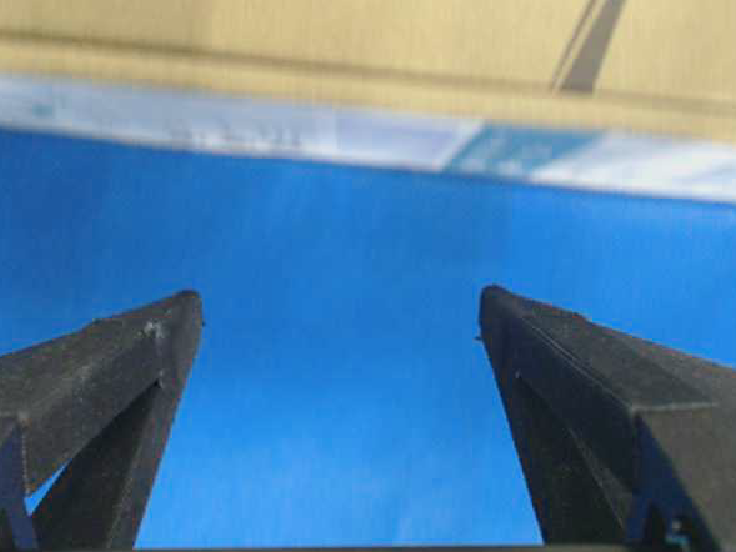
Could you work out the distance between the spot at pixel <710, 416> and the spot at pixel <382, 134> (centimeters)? About 8.6 cm
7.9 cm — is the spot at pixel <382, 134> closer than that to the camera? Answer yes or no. No
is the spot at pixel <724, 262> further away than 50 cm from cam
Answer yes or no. No
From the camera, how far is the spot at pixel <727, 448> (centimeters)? About 8.7 cm
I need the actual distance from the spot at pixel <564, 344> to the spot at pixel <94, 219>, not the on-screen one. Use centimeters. About 12.9 cm
